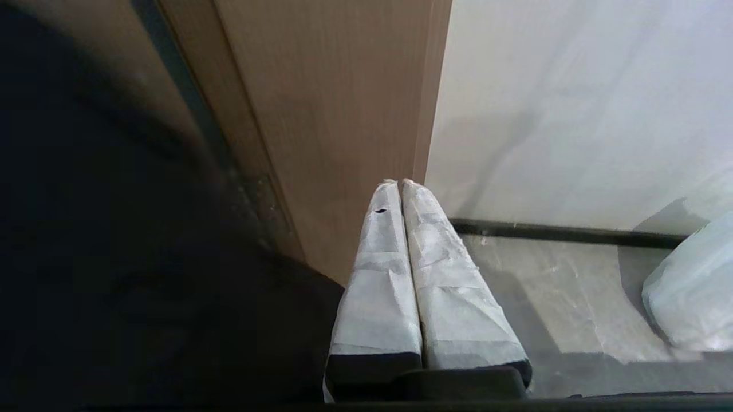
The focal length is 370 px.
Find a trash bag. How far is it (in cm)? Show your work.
Position in the image: (693, 292)
Edge pixels: (687, 238), (687, 350)
Apparent size = 350 - 238 = 112 px
Actual size ~ 20.4 cm
Distance from the camera = focal length * actual size / apparent size = 370 * 20.4 / 112 = 67.4 cm
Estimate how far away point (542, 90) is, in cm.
52.8
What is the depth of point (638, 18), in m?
0.43
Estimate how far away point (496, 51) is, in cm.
48.4
